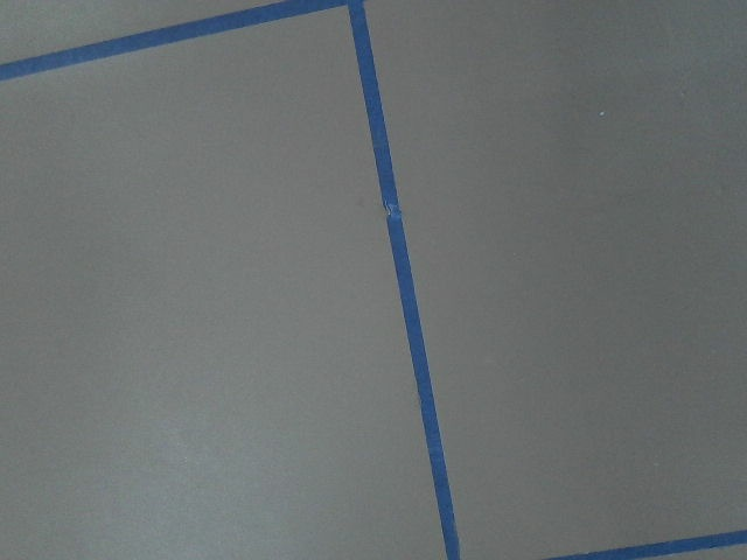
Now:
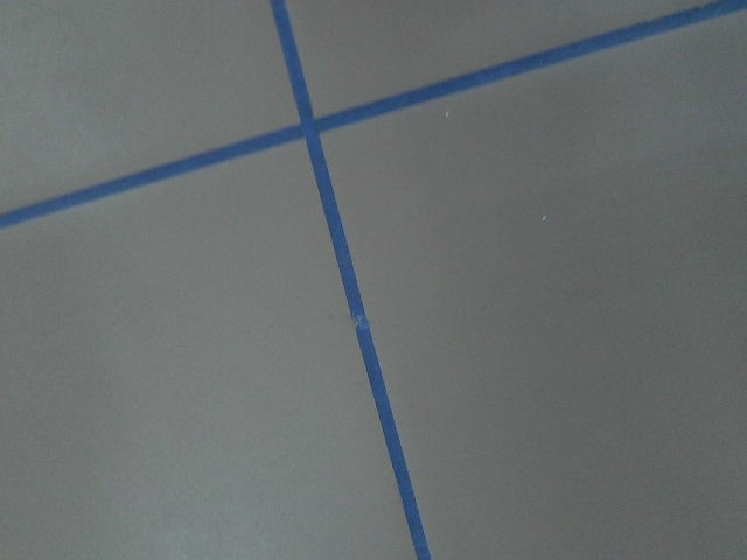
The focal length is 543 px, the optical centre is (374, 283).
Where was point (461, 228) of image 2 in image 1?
[509, 116]
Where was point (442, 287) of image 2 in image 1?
[483, 180]
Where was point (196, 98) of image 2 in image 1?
out of view
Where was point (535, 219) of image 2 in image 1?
[588, 113]
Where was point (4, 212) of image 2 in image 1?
[7, 63]
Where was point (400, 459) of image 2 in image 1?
[422, 359]
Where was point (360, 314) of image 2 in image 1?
[392, 203]
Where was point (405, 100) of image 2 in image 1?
out of view
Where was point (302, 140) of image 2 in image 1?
[344, 7]
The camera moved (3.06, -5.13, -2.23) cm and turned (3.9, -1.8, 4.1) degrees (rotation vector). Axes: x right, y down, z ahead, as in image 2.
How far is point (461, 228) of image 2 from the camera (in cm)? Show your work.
Match in image 1: (509, 116)
Lens distortion: small
Without the rotation = (509, 116) rotated by (-3.9, 1.8, -4.1) degrees = (514, 145)
Shift in y = 145 - 228 = -83 px
Pixels from centre = 145 - 283 = -138 px
Depth = (focal length * move down - pixels from centre * move ahead) / shift = (543 * (-5.13) - (-138) * (-2.23)) / (-83) = (-2785.59 - 307.74) / (-83) = -3093.33 / (-83) = 37.3 cm
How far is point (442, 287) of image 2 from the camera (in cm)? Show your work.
Match in image 1: (483, 180)
Lens distortion: small
Without the rotation = (483, 180) rotated by (-3.9, 1.8, -4.1) degrees = (493, 209)
Shift in y = 209 - 287 = -78 px
Pixels from centre = 209 - 283 = -74 px
Depth = (focal length * move down - pixels from centre * move ahead) / shift = (543 * (-5.13) - (-74) * (-2.23)) / (-78) = (-2785.59 - 165.02) / (-78) = -2950.61 / (-78) = 37.8 cm
